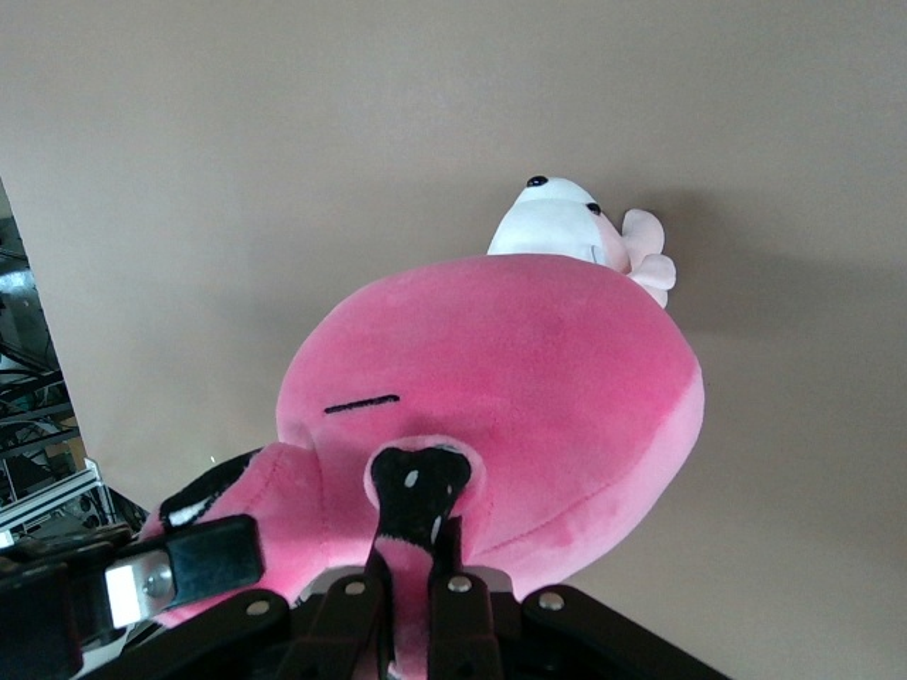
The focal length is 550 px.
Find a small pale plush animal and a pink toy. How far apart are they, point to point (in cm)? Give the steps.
Small pale plush animal: at (556, 218), depth: about 36.1 cm
Pink toy: at (540, 367), depth: about 18.4 cm
Gap across the image: about 9.7 cm
Depth gap = 36.1 - 18.4 = 17.7 cm
Straight-line distance = sqrt(gap across the image^2 + depth gap^2) = sqrt(9.7^2 + 17.7^2) = 20.2 cm
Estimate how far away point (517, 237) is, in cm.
36.6
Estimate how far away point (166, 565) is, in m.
0.156
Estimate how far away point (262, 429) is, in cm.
90.6
